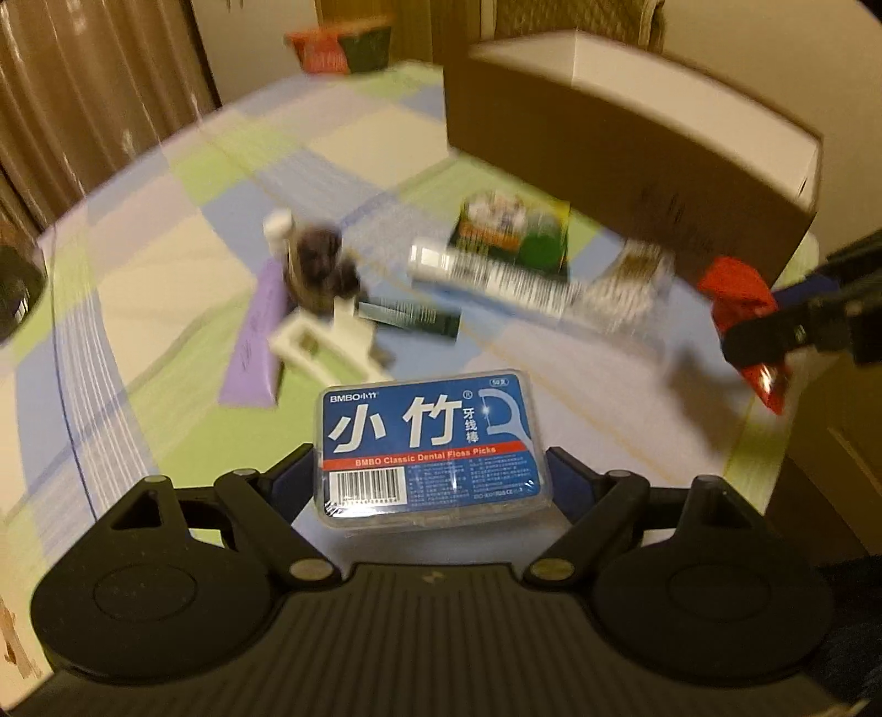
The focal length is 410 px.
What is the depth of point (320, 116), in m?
0.481
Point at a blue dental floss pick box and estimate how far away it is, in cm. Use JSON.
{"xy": [427, 441], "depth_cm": 14.1}
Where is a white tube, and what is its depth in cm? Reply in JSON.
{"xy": [496, 275], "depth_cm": 26.9}
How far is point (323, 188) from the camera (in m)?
0.378
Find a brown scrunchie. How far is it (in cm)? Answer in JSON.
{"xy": [320, 265], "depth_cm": 25.7}
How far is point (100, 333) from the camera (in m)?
0.295
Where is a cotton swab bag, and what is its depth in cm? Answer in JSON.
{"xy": [633, 287], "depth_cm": 23.8}
